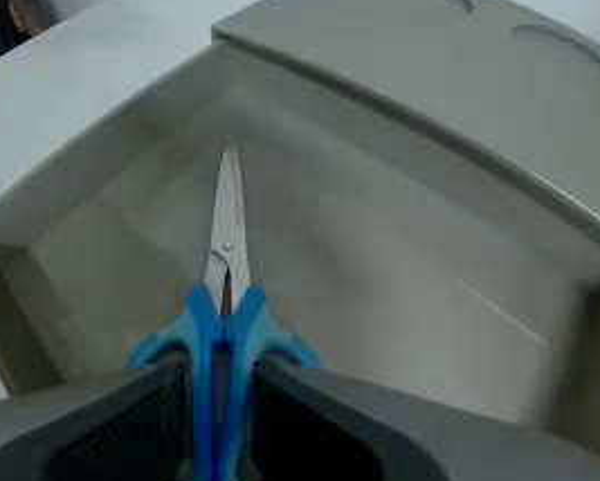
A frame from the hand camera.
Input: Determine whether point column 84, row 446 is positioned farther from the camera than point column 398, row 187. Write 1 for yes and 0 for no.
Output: 0
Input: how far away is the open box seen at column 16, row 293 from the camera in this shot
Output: approximately 12.4 centimetres
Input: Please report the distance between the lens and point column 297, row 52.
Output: approximately 14.3 centimetres
